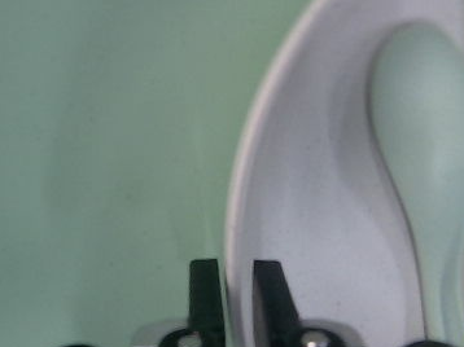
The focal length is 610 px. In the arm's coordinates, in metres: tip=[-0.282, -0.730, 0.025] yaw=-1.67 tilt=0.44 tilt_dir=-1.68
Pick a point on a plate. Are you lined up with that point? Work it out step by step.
Plate: at (314, 206)
Where the gripper would land: (239, 300)
Error right in the image ≈ 0.034 m
Error up in the image ≈ 0.016 m
Image right, in the arm's axes = (cos(yaw), sin(yaw)) = (cos(-1.67), sin(-1.67)) = (-0.099, -0.995)
Image up, in the arm's axes = (-sin(yaw), cos(yaw)) = (0.995, -0.099)
Move = error right · image right + error up · image up = 0.034 · (-0.099, -0.995) + 0.016 · (0.995, -0.099) = (0.013, -0.035) m
Goal = tip + move = (-0.282, -0.730) + (0.013, -0.035) = (-0.269, -0.765) m
Length of the move = √(0.013² + (-0.035)²) = 0.037 m
Lined up (within 0.02 m)? 0.037 ≥ 0.02, so no
